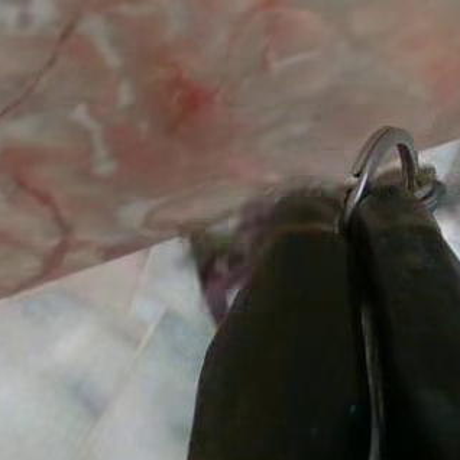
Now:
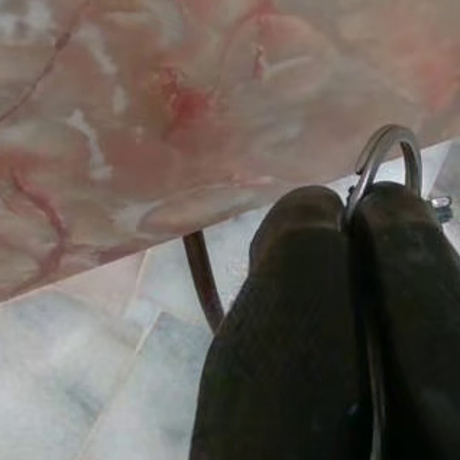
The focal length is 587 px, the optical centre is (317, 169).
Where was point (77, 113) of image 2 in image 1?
[81, 107]
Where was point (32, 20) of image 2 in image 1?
[36, 11]
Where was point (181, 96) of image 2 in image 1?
[187, 91]
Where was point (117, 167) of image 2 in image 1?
[122, 162]
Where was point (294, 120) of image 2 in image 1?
[302, 117]
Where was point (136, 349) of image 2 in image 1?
[140, 346]
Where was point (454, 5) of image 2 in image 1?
out of view
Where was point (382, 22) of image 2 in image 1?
[393, 17]
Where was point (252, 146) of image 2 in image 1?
[259, 143]
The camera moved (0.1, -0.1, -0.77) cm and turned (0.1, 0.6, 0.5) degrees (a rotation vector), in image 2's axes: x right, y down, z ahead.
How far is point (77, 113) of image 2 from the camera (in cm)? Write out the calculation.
Same point in image 1: (81, 107)
Lens distortion: small
Corrected for the turn = (81, 107) rotated by (-0.1, -0.6, -0.5) degrees = (73, 110)
Parallax in x = 73 - 77 = -4 px, too small to triangulate
Estimated depth ≈ 33.2 cm
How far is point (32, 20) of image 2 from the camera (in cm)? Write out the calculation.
Same point in image 1: (36, 11)
Lens distortion: small
Corrected for the turn = (36, 11) rotated by (-0.1, -0.6, -0.5) degrees = (27, 14)
Parallax in y = 14 - 20 = -6 px, too small to triangulate
Estimated depth ≈ 26.9 cm
